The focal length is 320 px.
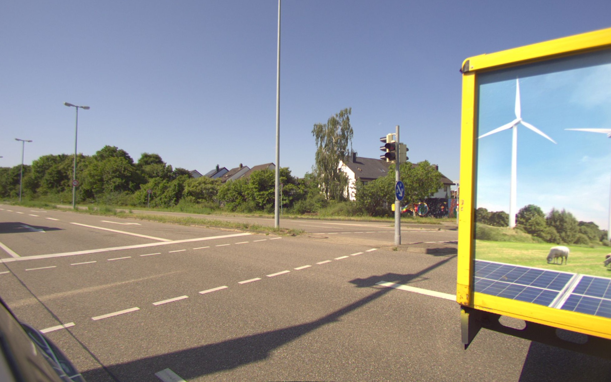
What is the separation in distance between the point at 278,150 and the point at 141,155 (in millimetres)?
76546

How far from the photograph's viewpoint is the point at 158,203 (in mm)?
47302

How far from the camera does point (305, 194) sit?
36.3 meters

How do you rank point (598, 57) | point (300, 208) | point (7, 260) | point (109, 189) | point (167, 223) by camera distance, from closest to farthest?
point (598, 57) < point (7, 260) < point (167, 223) < point (300, 208) < point (109, 189)

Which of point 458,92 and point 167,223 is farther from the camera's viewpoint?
point 167,223

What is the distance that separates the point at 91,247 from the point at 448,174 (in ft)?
32.5

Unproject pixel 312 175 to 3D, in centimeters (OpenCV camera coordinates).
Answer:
(132, -168, 3759)

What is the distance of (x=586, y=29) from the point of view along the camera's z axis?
154cm

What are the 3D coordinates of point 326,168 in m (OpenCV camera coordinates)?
(3.09, -2.56, 38.96)

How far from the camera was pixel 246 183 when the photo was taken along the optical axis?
123ft

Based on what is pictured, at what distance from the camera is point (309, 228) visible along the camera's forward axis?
52.8 feet

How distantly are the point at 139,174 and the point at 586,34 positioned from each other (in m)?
79.0

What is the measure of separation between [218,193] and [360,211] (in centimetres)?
2296

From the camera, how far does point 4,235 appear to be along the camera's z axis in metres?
12.0

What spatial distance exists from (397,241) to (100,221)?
1711cm

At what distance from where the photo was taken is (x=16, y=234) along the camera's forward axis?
12644 millimetres

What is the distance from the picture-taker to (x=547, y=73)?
5.56ft

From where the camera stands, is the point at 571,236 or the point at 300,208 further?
the point at 300,208

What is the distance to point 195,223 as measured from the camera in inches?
624

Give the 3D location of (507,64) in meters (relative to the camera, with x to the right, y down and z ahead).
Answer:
(1.19, -0.70, 1.82)

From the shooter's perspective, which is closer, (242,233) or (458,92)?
(458,92)

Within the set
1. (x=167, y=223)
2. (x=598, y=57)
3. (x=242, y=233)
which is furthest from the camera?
(x=167, y=223)

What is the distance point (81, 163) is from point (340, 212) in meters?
72.1
